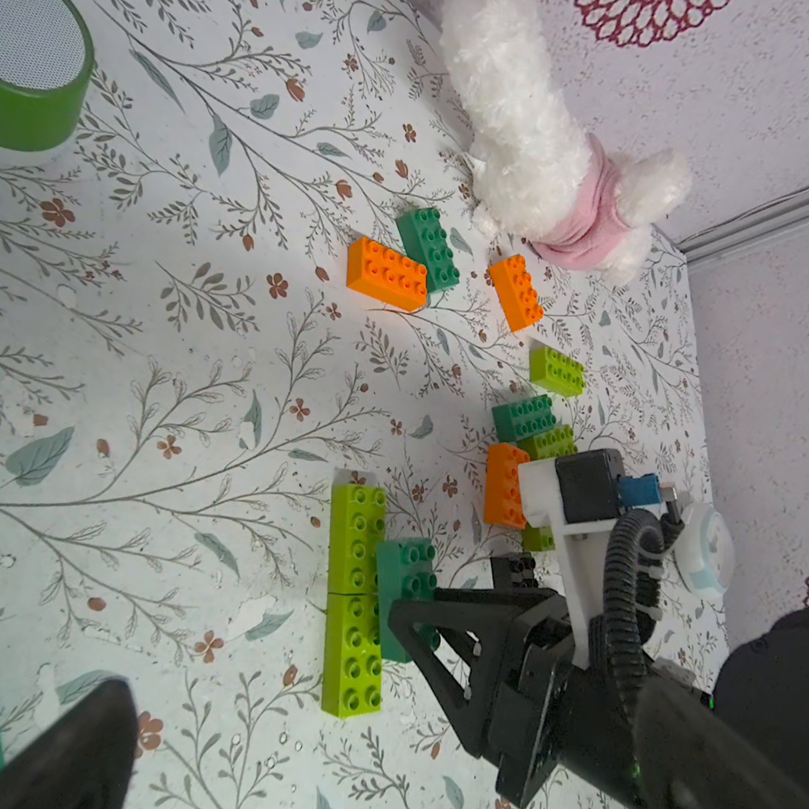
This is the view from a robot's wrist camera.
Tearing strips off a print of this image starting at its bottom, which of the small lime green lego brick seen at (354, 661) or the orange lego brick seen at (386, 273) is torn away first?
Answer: the small lime green lego brick
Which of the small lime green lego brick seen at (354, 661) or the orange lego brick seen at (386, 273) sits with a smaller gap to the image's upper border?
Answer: the orange lego brick
